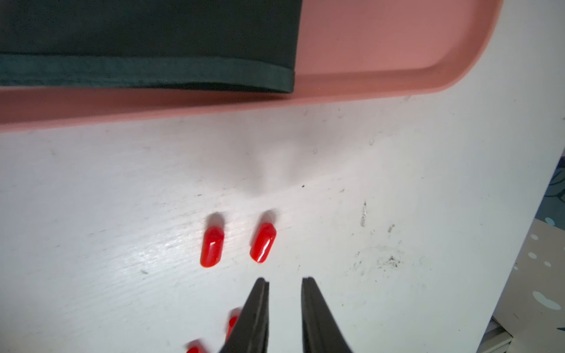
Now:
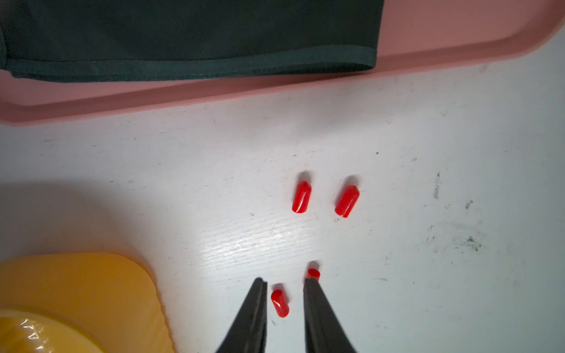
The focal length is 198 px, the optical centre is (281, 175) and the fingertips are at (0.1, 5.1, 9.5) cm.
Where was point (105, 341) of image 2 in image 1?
out of view
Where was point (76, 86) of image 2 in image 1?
out of view
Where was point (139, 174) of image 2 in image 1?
out of view
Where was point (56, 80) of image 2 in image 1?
out of view
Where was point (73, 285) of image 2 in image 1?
out of view
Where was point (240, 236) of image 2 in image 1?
[130, 300]
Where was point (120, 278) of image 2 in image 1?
out of view
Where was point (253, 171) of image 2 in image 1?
[137, 219]
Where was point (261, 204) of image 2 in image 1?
[156, 258]
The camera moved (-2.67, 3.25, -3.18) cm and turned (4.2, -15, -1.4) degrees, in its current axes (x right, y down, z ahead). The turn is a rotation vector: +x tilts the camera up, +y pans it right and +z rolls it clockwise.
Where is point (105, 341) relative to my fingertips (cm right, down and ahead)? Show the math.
Match in image 1: out of view, so can't triangulate
Depth ~ 12.7 cm
Right of the camera ~ -11.3 cm
Down from the camera ~ 9.9 cm
From the fingertips = (right, down, depth) - fingertips = (-11.3, 9.9, 12.7) - (0.1, 5.1, 9.5) = (-11.4, 4.8, 3.2) cm
Is that point where the fingertips would close? no
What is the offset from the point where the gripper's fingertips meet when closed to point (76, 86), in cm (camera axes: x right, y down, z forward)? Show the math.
Match in image 1: out of view, so can't triangulate
Depth ~ 13.7 cm
Right of the camera ~ -14.3 cm
Down from the camera ~ -5.8 cm
From the fingertips = (right, down, depth) - fingertips = (-14.3, -5.8, 13.7) - (0.1, 5.1, 9.5) = (-14.4, -10.9, 4.2) cm
Is that point where the fingertips would close? no
